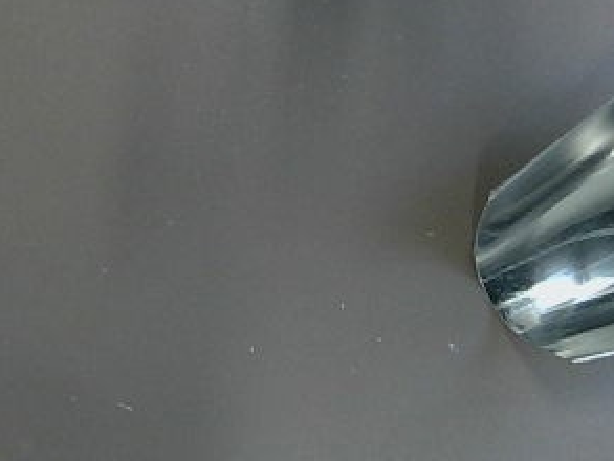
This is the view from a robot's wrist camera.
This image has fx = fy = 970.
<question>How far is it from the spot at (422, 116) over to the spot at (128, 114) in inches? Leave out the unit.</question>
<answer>4.4</answer>
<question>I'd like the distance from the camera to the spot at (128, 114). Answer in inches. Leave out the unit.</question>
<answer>14.6</answer>
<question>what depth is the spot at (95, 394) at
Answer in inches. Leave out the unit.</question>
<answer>14.1</answer>
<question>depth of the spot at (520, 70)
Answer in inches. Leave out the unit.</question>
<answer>14.8</answer>
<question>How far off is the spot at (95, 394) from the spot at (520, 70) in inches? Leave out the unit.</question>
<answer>8.0</answer>
